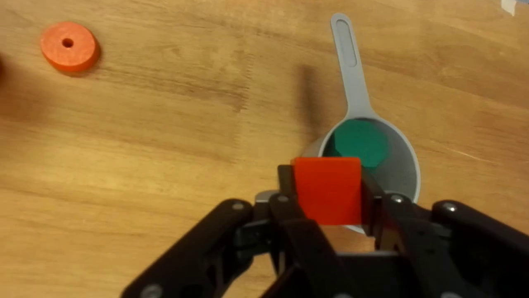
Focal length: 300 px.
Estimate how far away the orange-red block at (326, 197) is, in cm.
14.3
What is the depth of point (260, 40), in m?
0.279
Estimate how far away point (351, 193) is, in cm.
14.7
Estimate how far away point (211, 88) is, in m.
0.258
